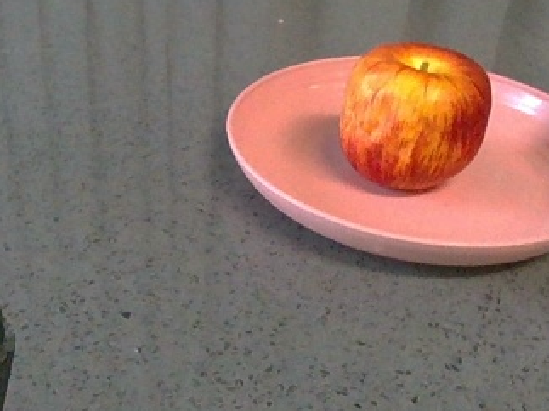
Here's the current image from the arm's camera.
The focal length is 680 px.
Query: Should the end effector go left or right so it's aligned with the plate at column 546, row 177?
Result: right
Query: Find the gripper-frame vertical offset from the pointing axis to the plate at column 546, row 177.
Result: down 0.113 metres
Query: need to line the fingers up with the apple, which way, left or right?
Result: right
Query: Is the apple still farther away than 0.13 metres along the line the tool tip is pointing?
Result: yes
